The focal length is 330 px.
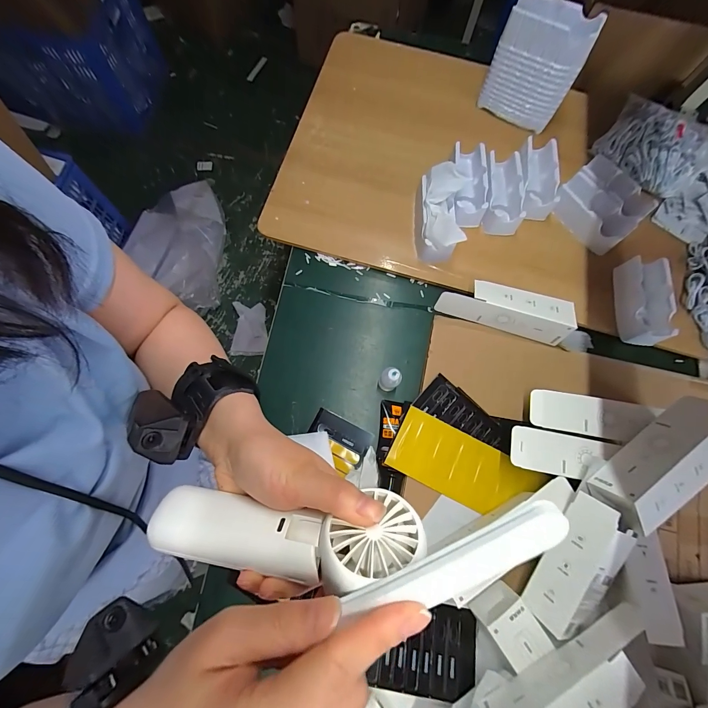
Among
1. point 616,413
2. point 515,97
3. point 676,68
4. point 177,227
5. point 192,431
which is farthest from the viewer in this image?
point 177,227

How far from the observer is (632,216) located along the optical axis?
2.239 feet

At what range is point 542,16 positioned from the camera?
0.62m

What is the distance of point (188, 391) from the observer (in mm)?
262

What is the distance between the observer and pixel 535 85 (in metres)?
0.69

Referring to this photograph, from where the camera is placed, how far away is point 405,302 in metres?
0.67

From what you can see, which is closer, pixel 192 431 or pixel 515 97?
pixel 192 431

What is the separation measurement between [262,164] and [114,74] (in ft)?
2.03

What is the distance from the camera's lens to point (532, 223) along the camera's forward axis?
28.15 inches

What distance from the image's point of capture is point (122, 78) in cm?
135.4

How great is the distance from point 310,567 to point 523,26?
3.044 feet

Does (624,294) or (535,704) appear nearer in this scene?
(535,704)

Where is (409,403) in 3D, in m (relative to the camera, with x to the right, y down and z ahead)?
(0.097, 0.087, 0.579)

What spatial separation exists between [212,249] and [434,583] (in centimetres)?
138.5

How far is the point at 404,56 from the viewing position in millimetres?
773

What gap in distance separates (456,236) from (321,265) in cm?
26.5

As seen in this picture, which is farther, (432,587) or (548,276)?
(548,276)

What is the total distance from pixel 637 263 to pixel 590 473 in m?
0.44

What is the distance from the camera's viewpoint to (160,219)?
1359mm

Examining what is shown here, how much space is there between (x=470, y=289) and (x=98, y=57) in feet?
5.57

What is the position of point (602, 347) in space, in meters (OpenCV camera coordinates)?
(0.501, -0.013, 0.671)

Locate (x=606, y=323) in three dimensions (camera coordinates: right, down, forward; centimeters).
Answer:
(51.4, -6.1, 67.6)

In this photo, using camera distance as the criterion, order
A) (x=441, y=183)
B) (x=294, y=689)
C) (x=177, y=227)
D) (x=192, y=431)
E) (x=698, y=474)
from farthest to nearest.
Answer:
1. (x=177, y=227)
2. (x=441, y=183)
3. (x=698, y=474)
4. (x=192, y=431)
5. (x=294, y=689)
